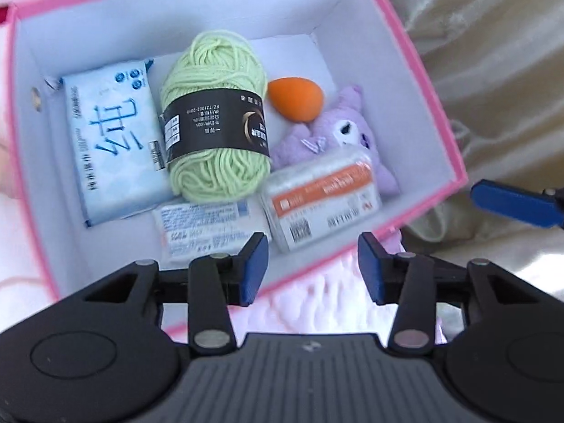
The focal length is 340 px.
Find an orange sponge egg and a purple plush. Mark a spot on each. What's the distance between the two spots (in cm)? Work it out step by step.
Orange sponge egg: at (294, 98), depth ≈ 29.5 cm
Purple plush: at (343, 126), depth ≈ 30.2 cm
Difference in the image plane ≈ 4.9 cm
Depth difference = 30.2 − 29.5 = 0.7 cm
Straight-line distance = √(difference in the image plane² + depth difference²) = √(4.9² + 0.7²) = 4.9 cm
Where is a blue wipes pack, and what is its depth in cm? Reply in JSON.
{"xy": [112, 140], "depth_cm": 22.6}
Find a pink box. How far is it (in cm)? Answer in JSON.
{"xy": [415, 62], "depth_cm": 26.5}
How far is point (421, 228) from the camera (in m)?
0.577
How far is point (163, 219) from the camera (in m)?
0.228
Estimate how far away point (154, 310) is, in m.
0.077
